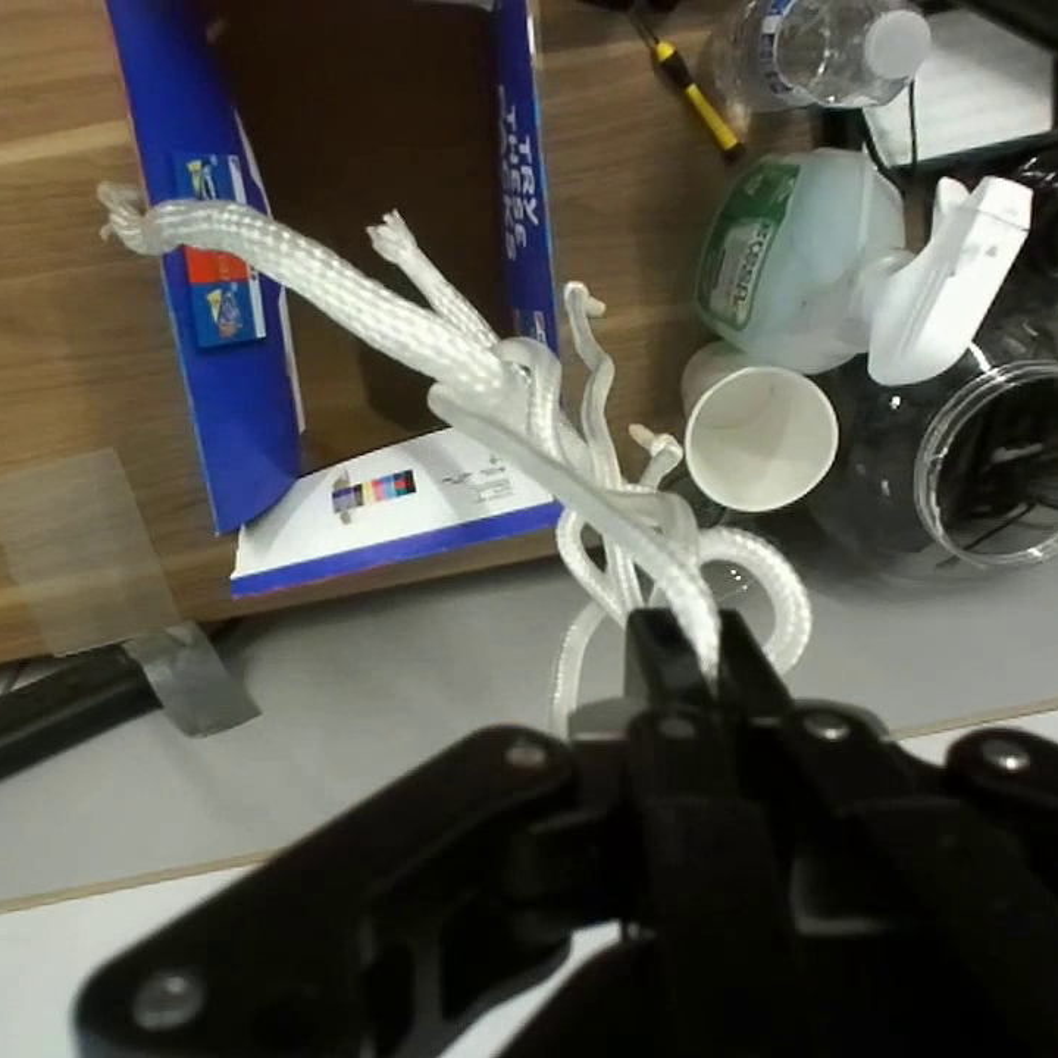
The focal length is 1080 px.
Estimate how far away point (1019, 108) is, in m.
0.663
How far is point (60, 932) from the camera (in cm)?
53.2
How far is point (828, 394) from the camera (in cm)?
65.1
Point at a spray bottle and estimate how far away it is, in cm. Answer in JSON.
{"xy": [798, 265], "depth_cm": 56.4}
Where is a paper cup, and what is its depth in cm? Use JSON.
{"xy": [760, 441], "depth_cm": 64.8}
